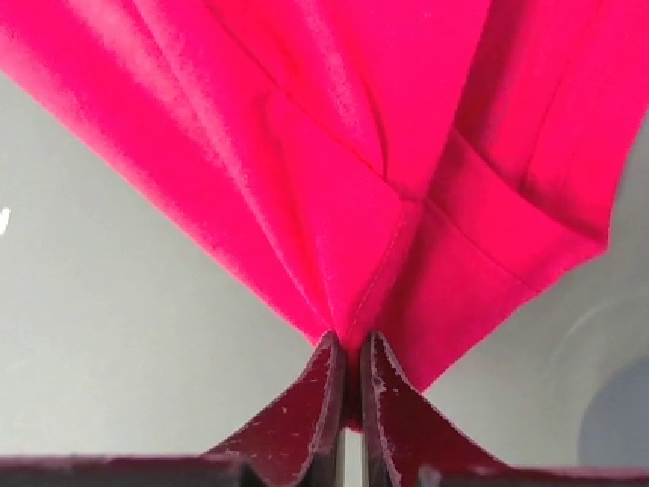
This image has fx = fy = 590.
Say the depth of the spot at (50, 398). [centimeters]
22.3cm.
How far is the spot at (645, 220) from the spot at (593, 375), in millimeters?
52mm.
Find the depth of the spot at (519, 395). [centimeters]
18.1cm.
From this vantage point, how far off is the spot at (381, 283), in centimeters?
14.3cm.
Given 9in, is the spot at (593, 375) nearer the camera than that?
Yes.
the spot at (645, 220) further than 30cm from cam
No.
